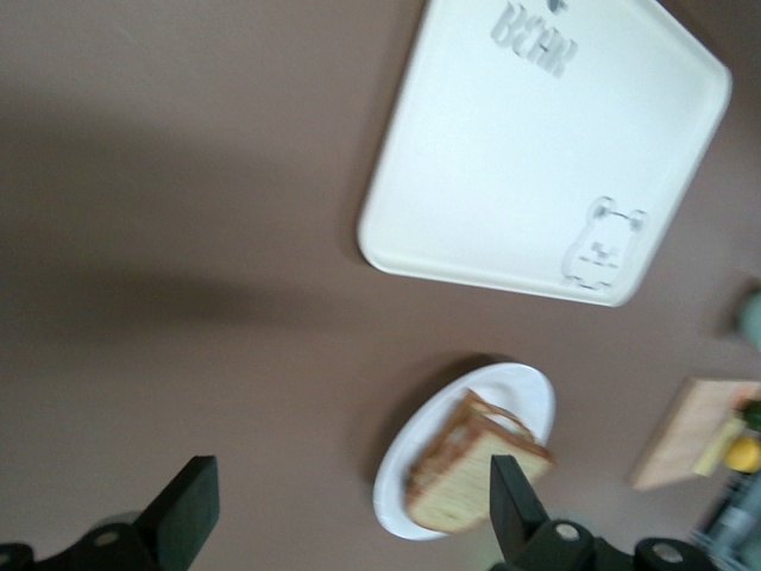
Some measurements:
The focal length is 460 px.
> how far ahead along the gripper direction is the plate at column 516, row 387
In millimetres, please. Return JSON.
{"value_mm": 318}
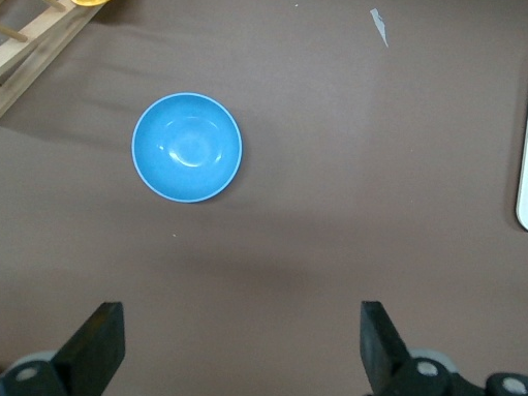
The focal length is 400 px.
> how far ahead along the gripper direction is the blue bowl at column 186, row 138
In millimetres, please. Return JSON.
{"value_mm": 368}
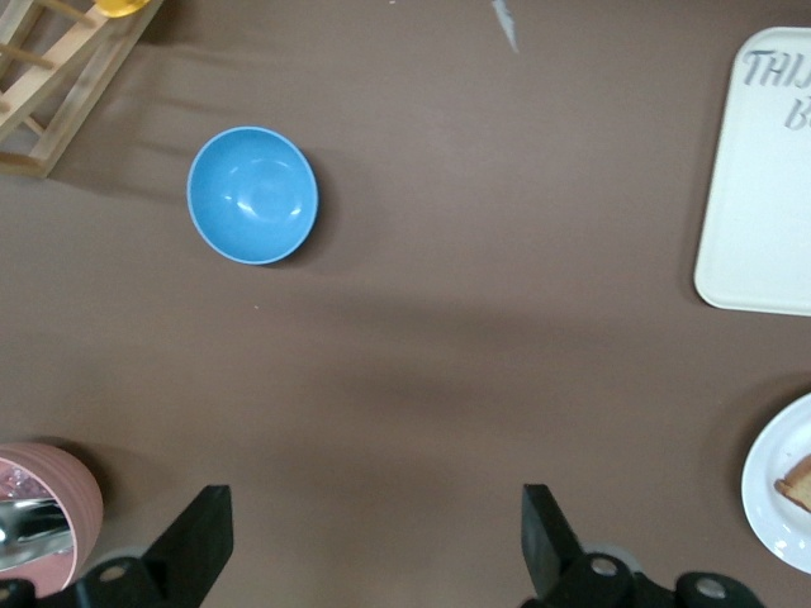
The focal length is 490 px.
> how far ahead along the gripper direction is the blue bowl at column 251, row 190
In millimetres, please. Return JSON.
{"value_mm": 373}
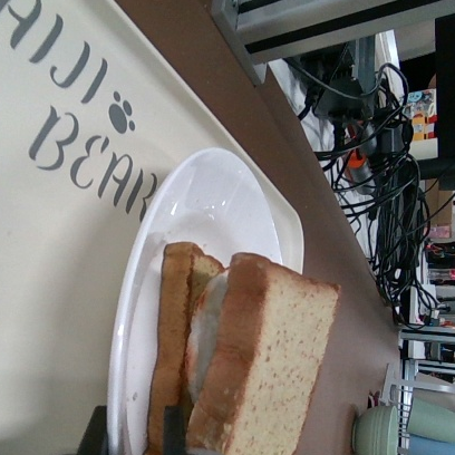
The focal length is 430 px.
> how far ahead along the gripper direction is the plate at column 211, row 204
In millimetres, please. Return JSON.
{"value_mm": 84}
